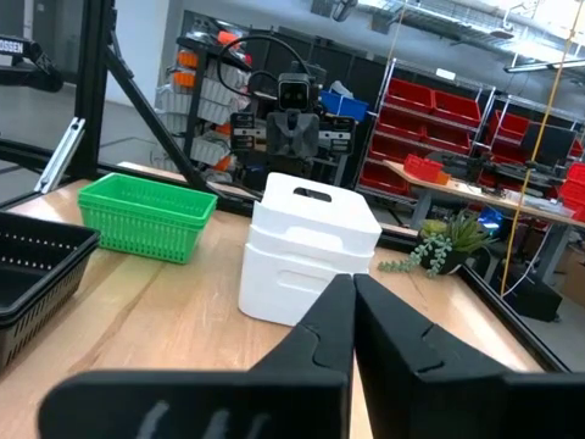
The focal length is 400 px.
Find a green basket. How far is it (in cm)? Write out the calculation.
Position in the image: (149, 215)
Edge pixels: (78, 203), (201, 230)
Size in pixels = √((201 - 78)² + (230 - 203)²) = 126 px
Actual size ≈ 14.2 cm
Depth = focal length × actual size / size in pixels = 400 × 14.2 / 126 = 45.1 cm
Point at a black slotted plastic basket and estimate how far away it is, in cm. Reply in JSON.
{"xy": [3, 260], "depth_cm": 37.2}
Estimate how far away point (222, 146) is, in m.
2.770
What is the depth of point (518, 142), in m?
3.995
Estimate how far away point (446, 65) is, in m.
4.444
